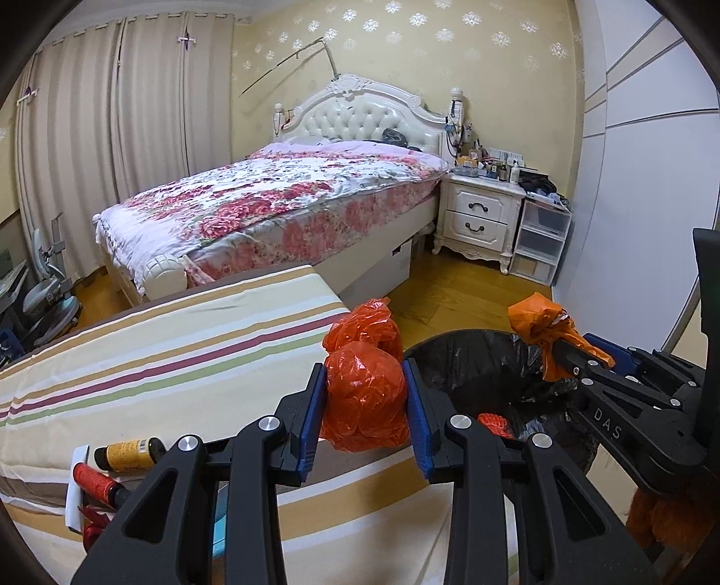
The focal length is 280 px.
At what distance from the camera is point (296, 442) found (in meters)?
0.069

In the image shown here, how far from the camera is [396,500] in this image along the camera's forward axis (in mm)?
137

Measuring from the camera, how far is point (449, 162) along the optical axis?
5.889 feet

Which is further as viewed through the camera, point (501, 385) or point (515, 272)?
point (515, 272)

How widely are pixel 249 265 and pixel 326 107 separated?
219.4cm

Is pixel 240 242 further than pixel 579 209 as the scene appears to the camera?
No

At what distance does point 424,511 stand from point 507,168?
200.1cm

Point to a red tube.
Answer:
[97, 484]

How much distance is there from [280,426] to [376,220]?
3.562ft

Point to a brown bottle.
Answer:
(128, 453)

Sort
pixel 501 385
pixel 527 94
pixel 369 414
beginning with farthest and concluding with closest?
pixel 527 94 > pixel 501 385 > pixel 369 414

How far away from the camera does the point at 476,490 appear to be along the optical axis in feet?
0.154

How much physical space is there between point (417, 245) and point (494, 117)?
46.01 inches

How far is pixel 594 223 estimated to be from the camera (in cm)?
83.3

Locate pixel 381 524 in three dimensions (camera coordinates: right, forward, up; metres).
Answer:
(0.011, 0.124, -0.131)

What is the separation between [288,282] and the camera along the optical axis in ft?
1.121

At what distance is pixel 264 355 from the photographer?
0.238 metres

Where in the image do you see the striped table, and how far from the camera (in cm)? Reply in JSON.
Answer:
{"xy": [158, 360], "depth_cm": 22.5}

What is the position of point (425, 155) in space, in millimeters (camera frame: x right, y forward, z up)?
(372, 1486, 890)

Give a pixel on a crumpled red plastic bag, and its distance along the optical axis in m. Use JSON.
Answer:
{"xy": [365, 396], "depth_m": 0.098}

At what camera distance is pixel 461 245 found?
1726 millimetres
